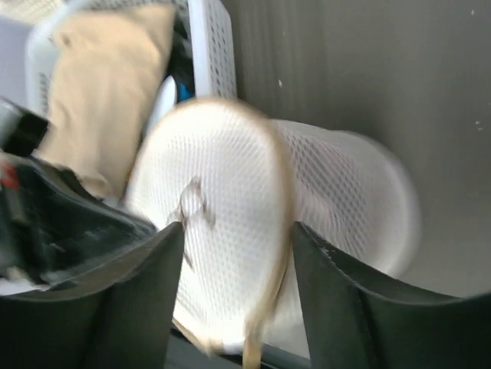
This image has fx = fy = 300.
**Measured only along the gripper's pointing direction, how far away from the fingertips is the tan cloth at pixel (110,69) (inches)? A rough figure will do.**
Still 10 inches.

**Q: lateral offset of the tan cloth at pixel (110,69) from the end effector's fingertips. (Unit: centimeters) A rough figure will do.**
Looks like 15 centimeters left.

